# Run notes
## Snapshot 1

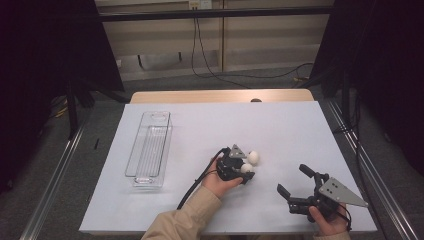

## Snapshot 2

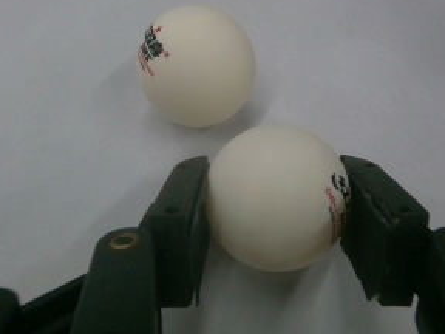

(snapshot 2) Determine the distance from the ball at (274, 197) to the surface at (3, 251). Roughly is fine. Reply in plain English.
Looks like 84 millimeters.
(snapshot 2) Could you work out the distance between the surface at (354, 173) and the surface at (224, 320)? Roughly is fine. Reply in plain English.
Straight line: 56 millimeters.
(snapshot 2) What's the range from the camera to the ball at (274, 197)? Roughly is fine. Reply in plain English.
Estimated at 66 millimeters.
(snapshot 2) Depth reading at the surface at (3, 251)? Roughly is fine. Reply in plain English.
Close to 102 millimeters.
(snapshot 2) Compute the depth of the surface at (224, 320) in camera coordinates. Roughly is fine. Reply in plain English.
The camera is 97 millimeters from the surface at (224, 320).
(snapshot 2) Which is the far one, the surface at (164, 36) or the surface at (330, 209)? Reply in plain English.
The farther one is the surface at (164, 36).
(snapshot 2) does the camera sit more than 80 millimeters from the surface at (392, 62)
yes
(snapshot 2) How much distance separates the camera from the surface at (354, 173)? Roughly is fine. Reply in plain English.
It's about 82 millimeters away.
